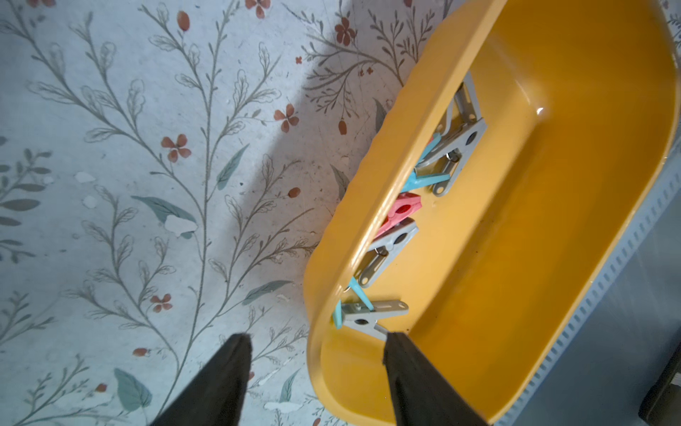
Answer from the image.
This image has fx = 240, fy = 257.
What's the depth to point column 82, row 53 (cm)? 10.9 centimetres
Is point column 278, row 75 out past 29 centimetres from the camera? No
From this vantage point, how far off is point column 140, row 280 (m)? 0.140 metres
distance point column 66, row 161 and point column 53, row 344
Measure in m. 0.099 metres
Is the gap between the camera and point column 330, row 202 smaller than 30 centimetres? Yes
